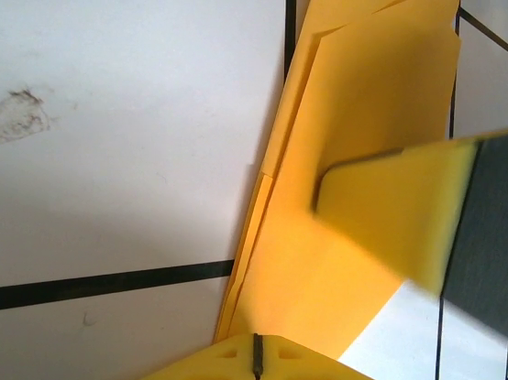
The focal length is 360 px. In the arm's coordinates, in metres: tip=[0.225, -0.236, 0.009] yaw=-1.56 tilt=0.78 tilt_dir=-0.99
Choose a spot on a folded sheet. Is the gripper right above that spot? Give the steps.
Folded sheet: pixel (346, 137)
Spot straight below the gripper: (249, 349)
Gap right in the picture ≈ 0.035 m
Gap up in the picture ≈ 0.059 m
Picture right, in the arm's axes = (cos(yaw), sin(yaw)) = (cos(-1.56), sin(-1.56)) = (0.011, -1.000)
Picture up, in the arm's axes = (-sin(yaw), cos(yaw)) = (1.000, 0.011)
Move = gap right × picture right + gap up × picture up = 0.035 × (0.011, -1.000) + 0.059 × (1.000, 0.011) = (0.059, -0.034) m
Goal = tip + move = (0.225, -0.236) + (0.059, -0.034) = (0.284, -0.270) m
Distance to move = √(0.059² + (-0.034)²) = 0.068 m
Lined up (within 0.02 m)? 0.068 ≥ 0.02, so no
